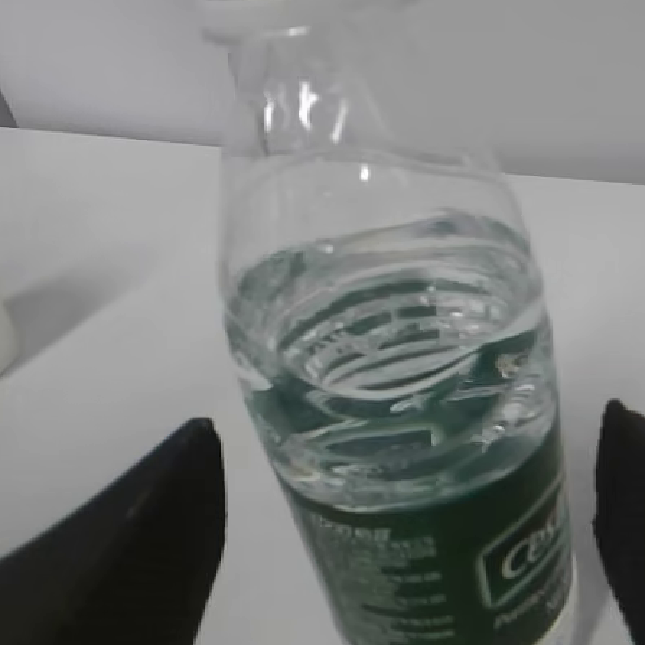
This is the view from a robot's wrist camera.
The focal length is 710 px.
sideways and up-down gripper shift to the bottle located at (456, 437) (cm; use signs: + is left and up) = (-0.8, +0.3)
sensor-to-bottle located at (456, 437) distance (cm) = 12.0
